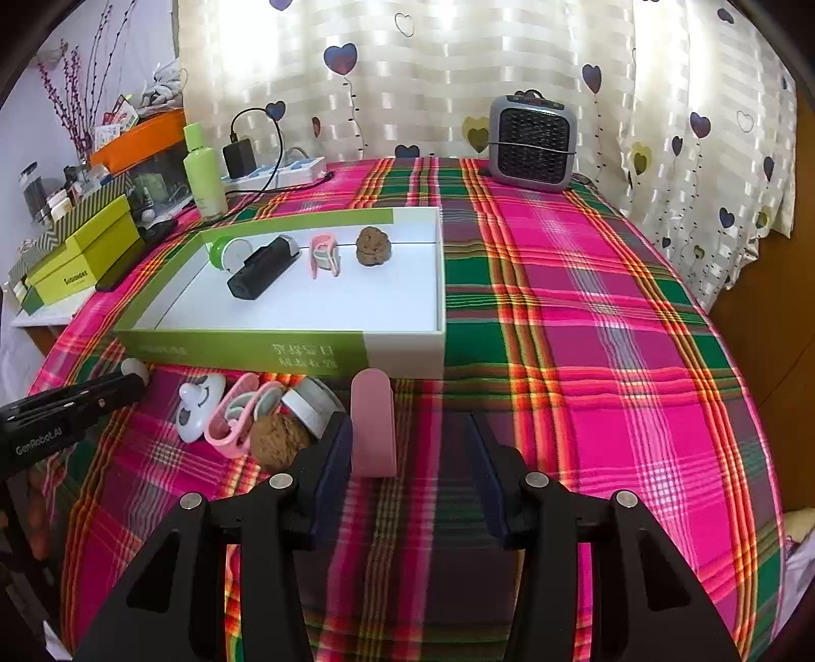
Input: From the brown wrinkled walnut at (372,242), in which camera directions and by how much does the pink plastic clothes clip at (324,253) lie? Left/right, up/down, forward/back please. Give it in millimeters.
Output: Left by 39 mm; down by 5 mm; forward by 9 mm.
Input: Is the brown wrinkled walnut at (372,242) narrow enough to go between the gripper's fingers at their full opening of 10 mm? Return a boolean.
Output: False
